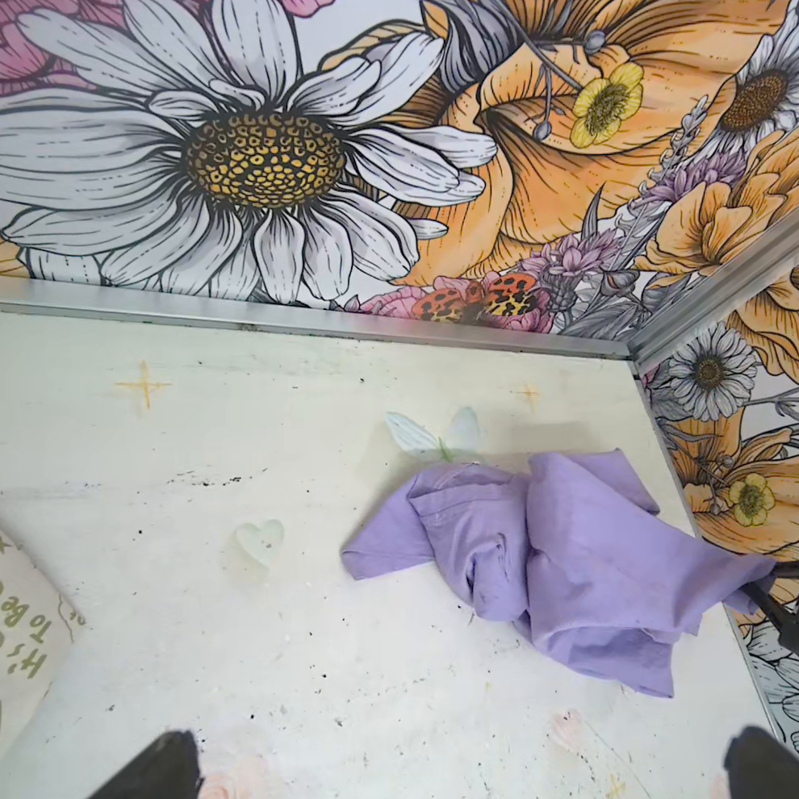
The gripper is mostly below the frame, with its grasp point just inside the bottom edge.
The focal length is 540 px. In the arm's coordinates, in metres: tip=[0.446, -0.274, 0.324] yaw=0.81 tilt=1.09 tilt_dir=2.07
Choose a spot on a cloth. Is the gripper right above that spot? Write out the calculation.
Cloth: at (556, 558)
Spot straight below the gripper: (195, 795)
Offset right in the picture ≈ 0.221 m
Offset up in the picture ≈ 0.152 m
Picture right, in the arm's axes = (cos(yaw), sin(yaw)) = (cos(0.81), sin(0.81)) = (0.689, 0.724)
Picture up, in the arm's axes = (-sin(yaw), cos(yaw)) = (-0.724, 0.689)
Move = offset right × picture right + offset up × picture up = 0.221 × (0.689, 0.724) + 0.152 × (-0.724, 0.689) = (0.042, 0.265) m
New position = tip + move = (0.446, -0.274) + (0.042, 0.265) = (0.488, -0.009) m
Length of the move = √(0.042² + 0.265²) = 0.268 m
Lined up (within 0.02 m)? 0.268 ≥ 0.02, so no
